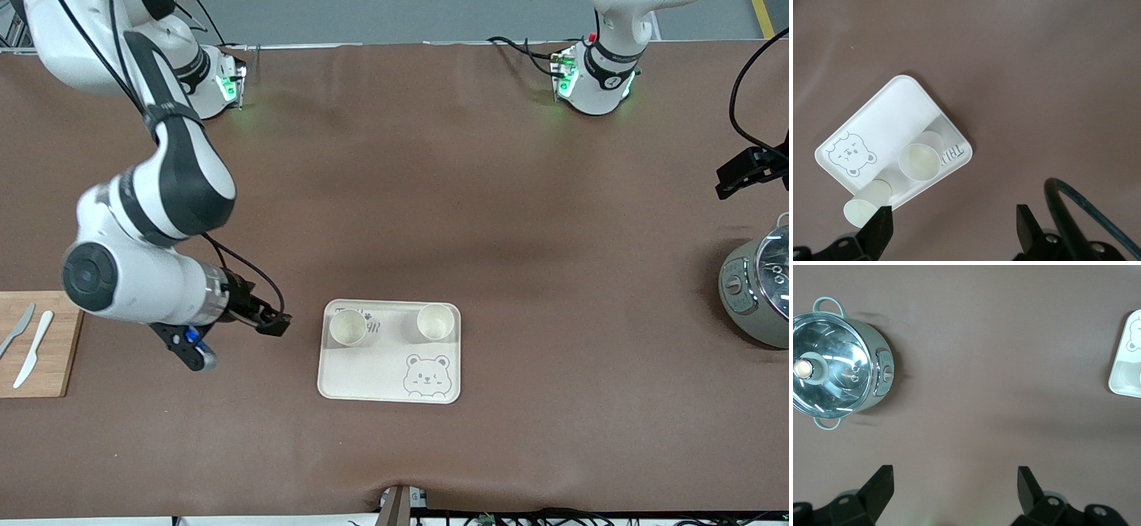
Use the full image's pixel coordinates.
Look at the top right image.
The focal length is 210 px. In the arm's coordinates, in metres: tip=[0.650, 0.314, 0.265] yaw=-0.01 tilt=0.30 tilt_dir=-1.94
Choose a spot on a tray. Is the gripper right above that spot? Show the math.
Tray: pixel (896, 116)
Where the gripper would land: (975, 110)
Error right in the picture ≈ -0.157 m
Error up in the picture ≈ -0.016 m
Picture right, in the arm's axes = (cos(yaw), sin(yaw)) = (cos(-0.01), sin(-0.01)) = (1.000, -0.010)
Picture up, in the arm's axes = (-sin(yaw), cos(yaw)) = (0.010, 1.000)
Move = error right · picture right + error up · picture up = -0.157 · (1.000, -0.010) + (-0.016) · (0.010, 1.000) = (-0.157, -0.014) m
New position = tip + move = (0.650, 0.314) + (-0.157, -0.014) = (0.493, 0.300) m
Length of the move = √((-0.157)² + (-0.014)²) = 0.158 m
Lined up (within 0.02 m)? 0.158 ≥ 0.02, so no
